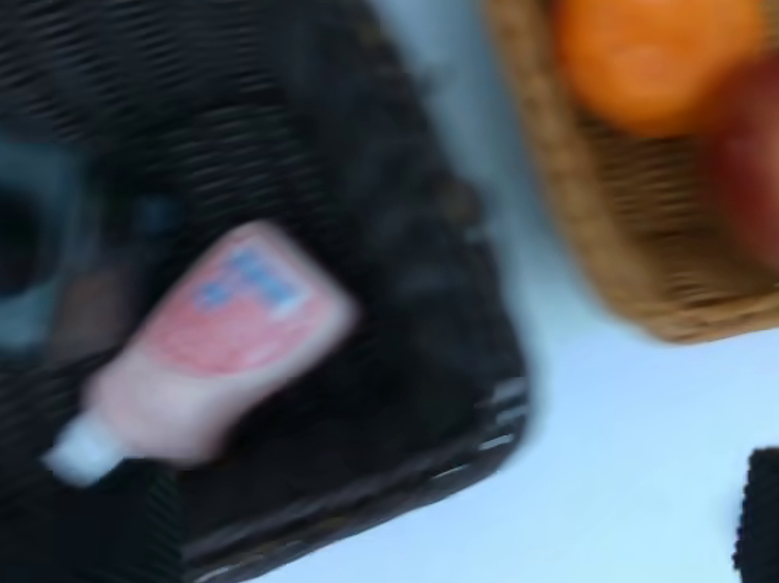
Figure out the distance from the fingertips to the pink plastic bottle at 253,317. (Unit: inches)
7.0 in.
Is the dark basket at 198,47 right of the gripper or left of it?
Left.
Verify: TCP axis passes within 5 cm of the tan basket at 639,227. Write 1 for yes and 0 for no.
0
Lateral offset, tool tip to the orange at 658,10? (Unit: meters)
Right by 0.078 m.
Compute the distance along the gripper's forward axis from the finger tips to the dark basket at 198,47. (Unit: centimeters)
22.3 cm.
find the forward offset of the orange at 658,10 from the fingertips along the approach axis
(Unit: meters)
0.227 m.
